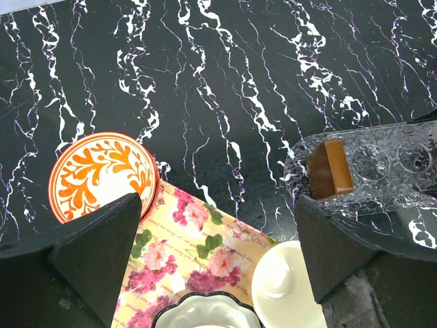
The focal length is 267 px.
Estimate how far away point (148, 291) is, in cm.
31.7
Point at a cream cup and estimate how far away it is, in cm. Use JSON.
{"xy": [280, 280], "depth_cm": 27.2}
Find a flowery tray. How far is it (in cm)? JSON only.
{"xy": [198, 239], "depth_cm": 33.3}
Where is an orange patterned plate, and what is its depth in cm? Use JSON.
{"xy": [102, 175], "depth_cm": 32.7}
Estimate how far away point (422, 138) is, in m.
0.296
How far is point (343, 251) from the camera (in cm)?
9.2
